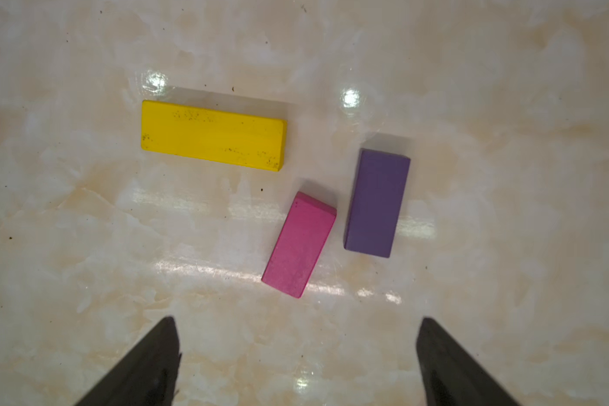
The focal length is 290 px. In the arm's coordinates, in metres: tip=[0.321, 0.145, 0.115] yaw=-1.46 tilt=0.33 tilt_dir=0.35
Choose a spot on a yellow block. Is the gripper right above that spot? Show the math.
Yellow block: at (218, 136)
Going straight down, the gripper lands at: (318, 238)
Error right in the picture ~ -0.064 m
Error up in the picture ~ 0.060 m
Picture right, in the arm's axes = (cos(yaw), sin(yaw)) = (cos(-1.46), sin(-1.46)) = (0.111, -0.994)
Picture up, in the arm's axes = (-sin(yaw), cos(yaw)) = (0.994, 0.111)
Move = error right * picture right + error up * picture up = -0.064 * (0.111, -0.994) + 0.060 * (0.994, 0.111) = (0.053, 0.070) m
New position = tip + move = (0.321, 0.145) + (0.053, 0.070) = (0.374, 0.215) m
Length of the move = sqrt(0.053**2 + 0.070**2) = 0.088 m
Lined up (within 0.02 m)? 0.088 >= 0.02, so no
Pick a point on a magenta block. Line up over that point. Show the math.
Magenta block: at (310, 217)
Going straight down, the gripper lands at: (318, 238)
Error right in the picture ~ -0.005 m
Error up in the picture ~ 0.013 m
Picture right, in the arm's axes = (cos(yaw), sin(yaw)) = (cos(-1.46), sin(-1.46)) = (0.111, -0.994)
Picture up, in the arm's axes = (-sin(yaw), cos(yaw)) = (0.994, 0.111)
Move = error right * picture right + error up * picture up = -0.005 * (0.111, -0.994) + 0.013 * (0.994, 0.111) = (0.012, 0.006) m
New position = tip + move = (0.321, 0.145) + (0.012, 0.006) = (0.333, 0.151) m
Length of the move = sqrt(0.012**2 + 0.006**2) = 0.013 m
Lined up before the move (within 0.02 m)? 0.013 < 0.02, so yes
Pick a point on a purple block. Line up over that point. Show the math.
Purple block: at (383, 169)
Going straight down, the gripper lands at: (318, 238)
Error right in the picture ~ 0.039 m
Error up in the picture ~ 0.043 m
Picture right, in the arm's axes = (cos(yaw), sin(yaw)) = (cos(-1.46), sin(-1.46)) = (0.111, -0.994)
Picture up, in the arm's axes = (-sin(yaw), cos(yaw)) = (0.994, 0.111)
Move = error right * picture right + error up * picture up = 0.039 * (0.111, -0.994) + 0.043 * (0.994, 0.111) = (0.047, -0.034) m
New position = tip + move = (0.321, 0.145) + (0.047, -0.034) = (0.368, 0.111) m
Length of the move = sqrt(0.047**2 + (-0.034)**2) = 0.058 m
Lined up before the move (within 0.02 m)? 0.058 >= 0.02, so no
